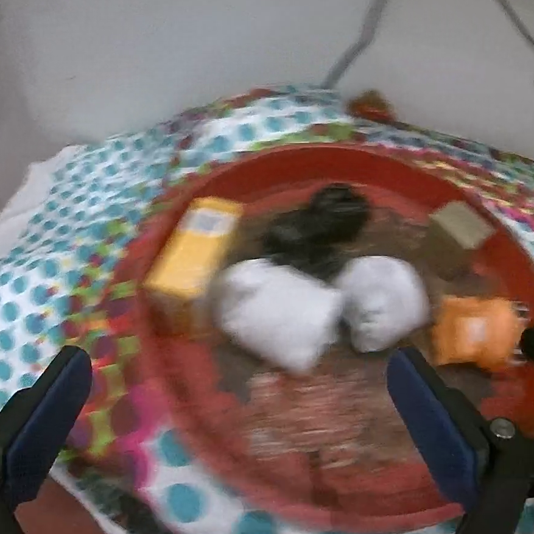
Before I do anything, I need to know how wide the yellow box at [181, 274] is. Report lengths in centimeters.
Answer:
I'd put it at 3.7 cm.
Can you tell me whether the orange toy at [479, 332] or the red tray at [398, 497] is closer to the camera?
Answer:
The red tray is closer.
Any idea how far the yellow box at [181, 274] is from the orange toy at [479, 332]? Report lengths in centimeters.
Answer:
Roughly 19.6 cm in a straight line.
